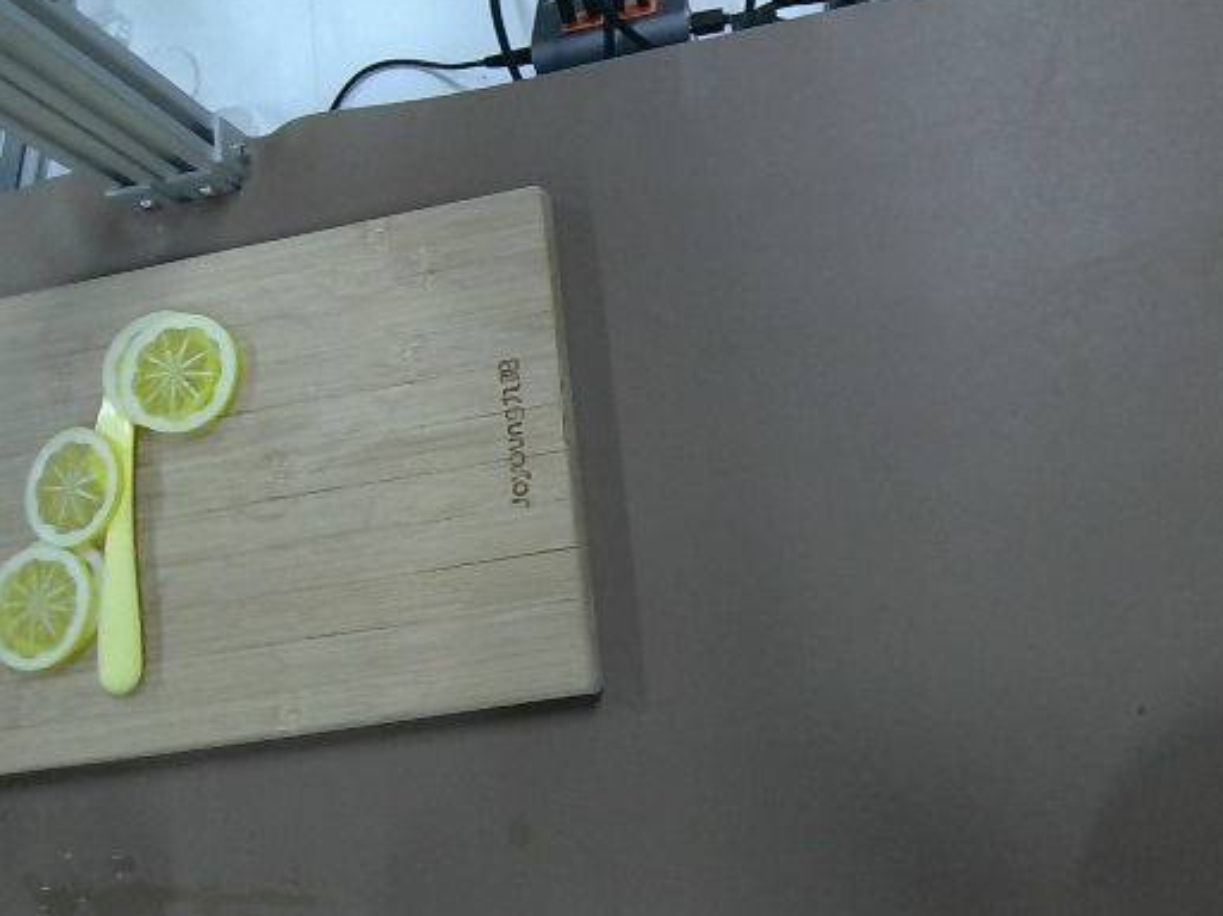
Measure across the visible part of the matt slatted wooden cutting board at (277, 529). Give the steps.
True size ≈ 23.8 cm
Edge pixels: (241, 249), (304, 732)
Size in the image = sqrt((304 - 241)^2 + (732 - 249)^2) = 487 px
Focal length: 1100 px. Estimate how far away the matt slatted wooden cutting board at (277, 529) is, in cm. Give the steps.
Distance = focal length * true size / size in the image = 1100 * 23.8 / 487 = 53.8 cm
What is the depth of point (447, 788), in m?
0.497
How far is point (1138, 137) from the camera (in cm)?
49.6
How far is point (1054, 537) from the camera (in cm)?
47.1
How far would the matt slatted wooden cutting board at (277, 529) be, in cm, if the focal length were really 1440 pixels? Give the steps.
Distance = focal length * true size / size in the image = 1440 * 23.8 / 487 = 70.4 cm
